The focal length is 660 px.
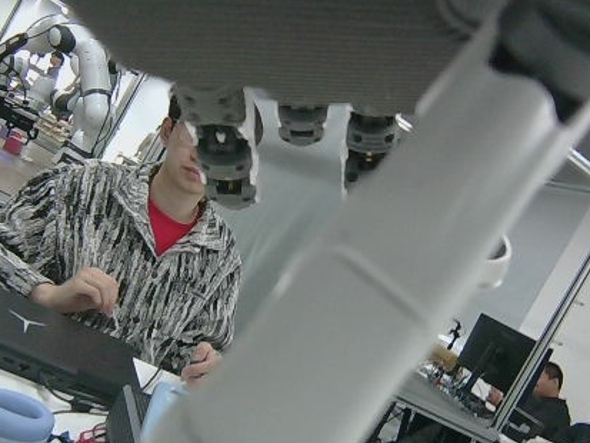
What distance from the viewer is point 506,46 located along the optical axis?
68mm

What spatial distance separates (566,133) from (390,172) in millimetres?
20

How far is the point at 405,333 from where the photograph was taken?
62 millimetres

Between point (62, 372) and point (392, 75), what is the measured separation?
0.839m

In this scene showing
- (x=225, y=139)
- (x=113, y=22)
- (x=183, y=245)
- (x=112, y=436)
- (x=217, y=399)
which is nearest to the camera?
(x=217, y=399)

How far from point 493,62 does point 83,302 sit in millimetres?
1104

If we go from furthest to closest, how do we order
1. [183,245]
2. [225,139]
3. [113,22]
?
[183,245] → [225,139] → [113,22]

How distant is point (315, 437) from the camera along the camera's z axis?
60mm

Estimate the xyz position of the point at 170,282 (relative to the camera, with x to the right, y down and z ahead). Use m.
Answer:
(-0.246, 0.121, 1.307)

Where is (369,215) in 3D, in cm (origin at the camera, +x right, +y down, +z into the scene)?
(0.7, -0.1, 6.5)

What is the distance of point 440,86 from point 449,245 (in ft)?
0.061

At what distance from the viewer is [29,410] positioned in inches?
27.29

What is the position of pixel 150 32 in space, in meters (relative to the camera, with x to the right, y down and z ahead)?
(-0.020, -0.026, 0.092)

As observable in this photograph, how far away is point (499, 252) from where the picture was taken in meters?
0.096

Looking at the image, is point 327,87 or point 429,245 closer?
point 429,245

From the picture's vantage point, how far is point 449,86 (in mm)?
70

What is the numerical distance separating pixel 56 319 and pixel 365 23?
3.295 feet

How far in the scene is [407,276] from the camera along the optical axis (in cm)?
6.2

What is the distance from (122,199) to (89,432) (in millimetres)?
618

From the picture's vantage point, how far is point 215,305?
1.366m

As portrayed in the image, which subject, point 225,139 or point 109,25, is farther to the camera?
point 225,139

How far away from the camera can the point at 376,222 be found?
2.53 inches

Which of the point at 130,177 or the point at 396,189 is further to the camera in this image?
the point at 130,177
